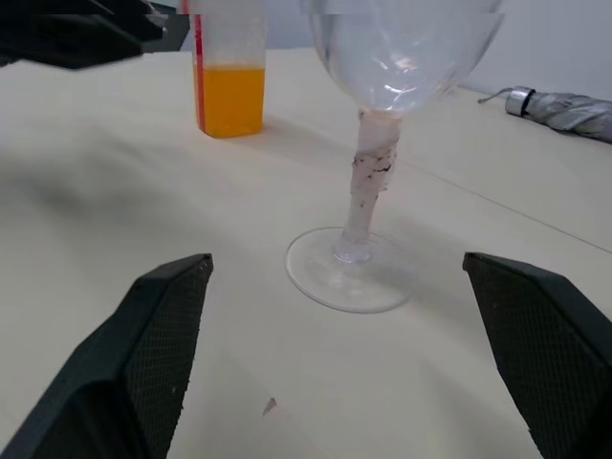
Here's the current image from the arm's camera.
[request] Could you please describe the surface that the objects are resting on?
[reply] The objects are resting on a pale, off-white tabletop with a thin seam line and a few small marks.
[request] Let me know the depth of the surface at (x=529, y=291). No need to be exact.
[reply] ~0.07 m.
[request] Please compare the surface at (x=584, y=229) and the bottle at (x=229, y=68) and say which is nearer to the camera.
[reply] The surface at (x=584, y=229).
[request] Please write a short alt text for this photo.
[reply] A clear stemmed glass stands on a table between two dark gripper fingers, with other items behind it.
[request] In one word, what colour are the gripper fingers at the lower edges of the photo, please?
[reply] Black
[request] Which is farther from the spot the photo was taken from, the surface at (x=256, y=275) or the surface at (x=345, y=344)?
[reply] The surface at (x=256, y=275).
